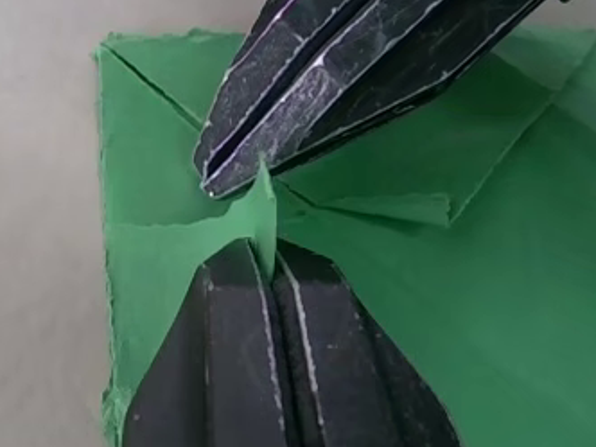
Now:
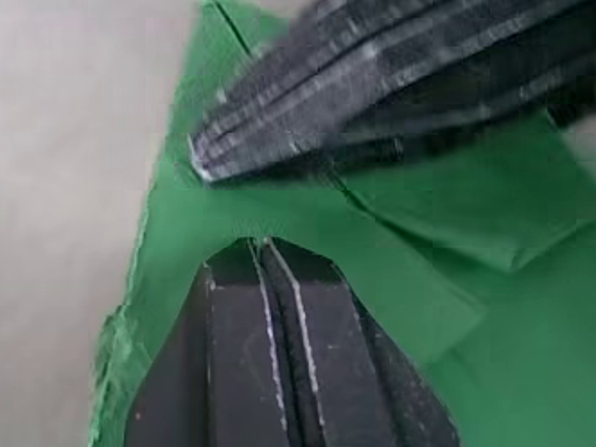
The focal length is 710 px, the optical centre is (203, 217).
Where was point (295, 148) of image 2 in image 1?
moved
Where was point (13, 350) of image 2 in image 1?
[9, 409]
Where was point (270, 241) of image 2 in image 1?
on the gripper
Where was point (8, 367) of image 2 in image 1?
[6, 425]
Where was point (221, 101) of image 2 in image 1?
moved
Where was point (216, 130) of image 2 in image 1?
moved
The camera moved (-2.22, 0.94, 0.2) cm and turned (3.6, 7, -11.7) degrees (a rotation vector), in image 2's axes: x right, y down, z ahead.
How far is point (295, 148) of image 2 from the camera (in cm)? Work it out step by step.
Match in image 1: it moved, so can't triangulate
Estimated depth: about 10.2 cm
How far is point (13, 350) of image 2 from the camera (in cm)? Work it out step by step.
Match in image 1: (9, 409)
Lens distortion: small
Corrected for the turn = (9, 409) rotated by (-3.6, -7, 11.7) degrees = (-135, 412)
Parallax in x = -135 - 13 = -148 px
Pixels from centre = -135 - 203 = -338 px
Depth = (focal length * move right - pixels from centre * move ahead) / parallax = (710 * (-2.22) - (-338) * 0.2) / (-148) = (-1576.2 - (-67.6)) / (-148) = -1508.6 / (-148) = 10.2 cm
